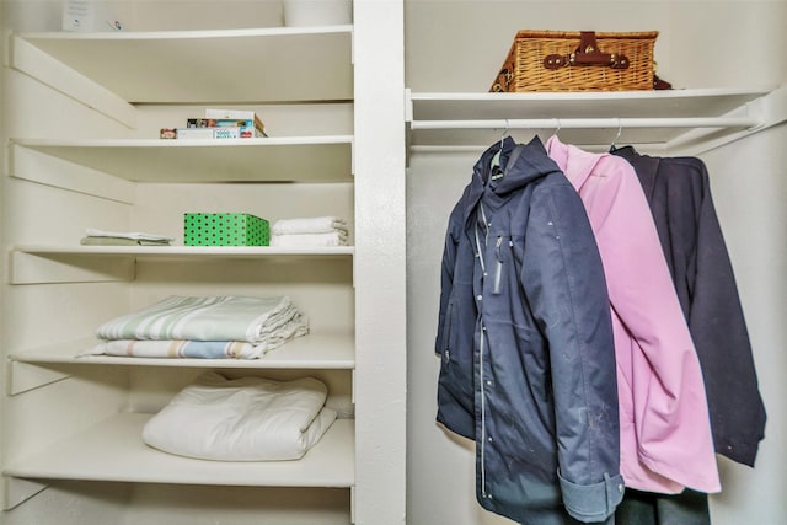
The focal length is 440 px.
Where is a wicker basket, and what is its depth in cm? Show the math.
Pixel: (578, 62)
Edges: (502, 67), (652, 58)
Size in pixels = √((652 − 502)² + (67 − 58)²) = 150 px
Real size ≈ 36.0 cm
Distance from the camera = focal length × real size ÷ size in pixels = 440 × 36.0 ÷ 150 = 105.6 cm
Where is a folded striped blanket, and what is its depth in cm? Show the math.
Pixel: (209, 320)
Edges: (96, 330), (303, 315)
Size in pixels = √((303 − 96)² + (330 − 315)²) = 208 px
Real size ≈ 49.6 cm
Distance from the camera = focal length × real size ÷ size in pixels = 440 × 49.6 ÷ 208 = 104.9 cm
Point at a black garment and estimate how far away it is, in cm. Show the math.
Pixel: (706, 296)
Edges: (667, 159), (753, 464)
Size in pixels = √((753 − 667)² + (464 − 159)²) = 317 px
Real size ≈ 66.1 cm
Distance from the camera = focal length × real size ÷ size in pixels = 440 × 66.1 ÷ 317 = 91.7 cm
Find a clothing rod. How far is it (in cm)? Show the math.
Pixel: (598, 122)
Edges: (411, 124), (758, 122)
Size in pixels = √((758 − 411)² + (124 − 122)²) = 347 px
Real size ≈ 77.6 cm
Distance from the camera = focal length × real size ÷ size in pixels = 440 × 77.6 ÷ 347 = 98.4 cm
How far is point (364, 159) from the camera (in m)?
0.96
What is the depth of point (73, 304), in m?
1.17
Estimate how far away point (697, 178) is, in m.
0.96
